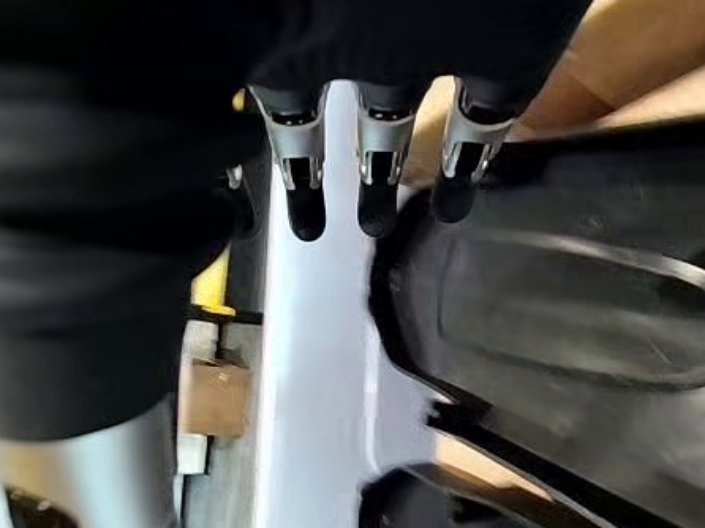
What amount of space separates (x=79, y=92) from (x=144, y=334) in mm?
29

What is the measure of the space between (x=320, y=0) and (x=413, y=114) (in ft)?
0.272

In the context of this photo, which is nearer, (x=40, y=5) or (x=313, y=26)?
(x=40, y=5)

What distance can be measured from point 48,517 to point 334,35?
7.9cm

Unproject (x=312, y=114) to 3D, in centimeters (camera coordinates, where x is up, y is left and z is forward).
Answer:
(3.9, 1.1, 13.8)

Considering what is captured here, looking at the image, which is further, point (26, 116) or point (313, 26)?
point (313, 26)

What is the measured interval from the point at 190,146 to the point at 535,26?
55mm

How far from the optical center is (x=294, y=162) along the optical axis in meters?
0.151

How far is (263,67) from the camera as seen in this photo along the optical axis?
68 mm

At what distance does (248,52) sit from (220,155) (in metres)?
0.012

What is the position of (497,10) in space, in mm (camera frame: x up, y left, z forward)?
(36, -21, 75)

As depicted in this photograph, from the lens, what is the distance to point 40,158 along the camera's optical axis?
0.049 m

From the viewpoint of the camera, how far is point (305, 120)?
138mm

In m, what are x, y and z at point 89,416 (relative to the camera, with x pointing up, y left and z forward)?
(-0.020, 0.034, 0.064)

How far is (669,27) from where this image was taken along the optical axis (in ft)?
0.624

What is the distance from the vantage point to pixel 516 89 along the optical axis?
102 millimetres

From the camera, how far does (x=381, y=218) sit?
17.7 centimetres

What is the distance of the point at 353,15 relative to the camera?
0.230ft

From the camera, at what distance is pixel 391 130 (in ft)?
0.484
